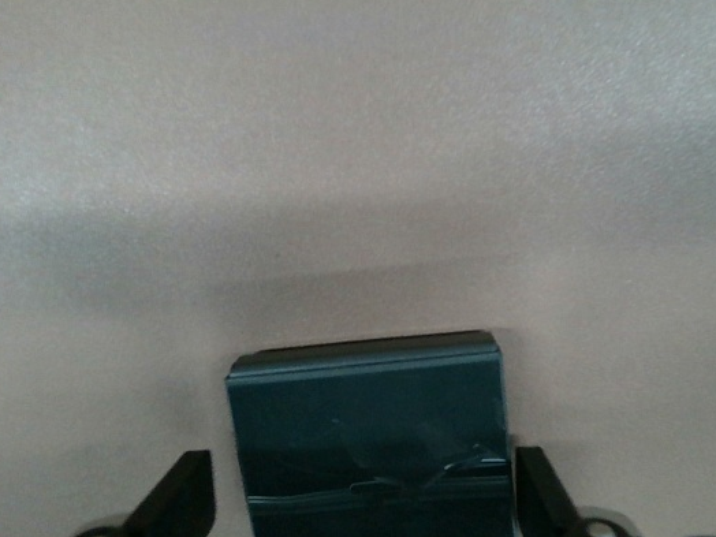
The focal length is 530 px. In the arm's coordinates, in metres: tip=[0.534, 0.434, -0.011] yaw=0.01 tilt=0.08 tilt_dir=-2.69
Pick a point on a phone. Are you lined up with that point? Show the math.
Phone: at (369, 463)
Spot straight below the gripper: (364, 459)
Gap right in the picture ≈ 0.005 m
Gap up in the picture ≈ 0.013 m
Picture right, in the arm's axes = (cos(yaw), sin(yaw)) = (cos(0.01), sin(0.01)) = (1.000, 0.010)
Picture up, in the arm's axes = (-sin(yaw), cos(yaw)) = (-0.010, 1.000)
Move = gap right × picture right + gap up × picture up = 0.005 × (1.000, 0.010) + 0.013 × (-0.010, 1.000) = (0.005, 0.013) m
Target = tip + move = (0.534, 0.434) + (0.005, 0.013) = (0.539, 0.447) m
Distance to move = √(0.005² + 0.013²) = 0.014 m
Lined up (within 0.02 m)? 0.014 < 0.02, so yes
